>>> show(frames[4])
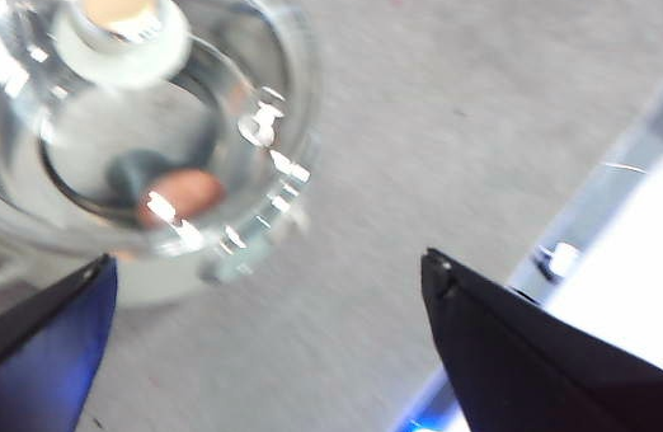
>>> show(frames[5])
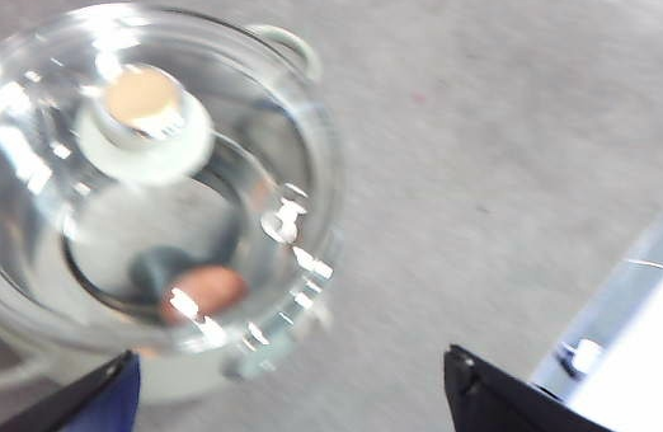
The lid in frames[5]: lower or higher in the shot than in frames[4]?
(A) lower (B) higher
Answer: (A)
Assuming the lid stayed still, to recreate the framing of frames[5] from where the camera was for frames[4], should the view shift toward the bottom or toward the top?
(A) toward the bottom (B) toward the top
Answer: (B)
